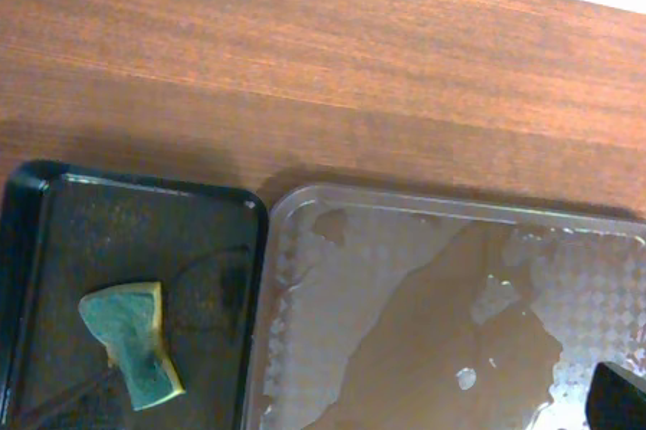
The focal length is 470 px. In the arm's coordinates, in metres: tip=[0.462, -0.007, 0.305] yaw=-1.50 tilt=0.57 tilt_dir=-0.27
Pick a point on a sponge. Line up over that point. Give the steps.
Sponge: pixel (123, 309)
Going straight down, the gripper lands at: (286, 291)
Error right in the image ≈ -0.124 m
Error up in the image ≈ -0.012 m
Image right, in the arm's axes = (cos(yaw), sin(yaw)) = (cos(-1.50), sin(-1.50)) = (0.071, -0.997)
Image up, in the arm's axes = (-sin(yaw), cos(yaw)) = (0.997, 0.071)
Move = error right · image right + error up · image up = -0.124 · (0.071, -0.997) + (-0.012) · (0.997, 0.071) = (-0.021, 0.123) m
New position = tip + move = (0.462, -0.007) + (-0.021, 0.123) = (0.441, 0.116) m
Length of the move = √((-0.021)² + 0.123²) = 0.125 m
Lined up before the move (within 0.02 m)? 0.125 ≥ 0.02, so no
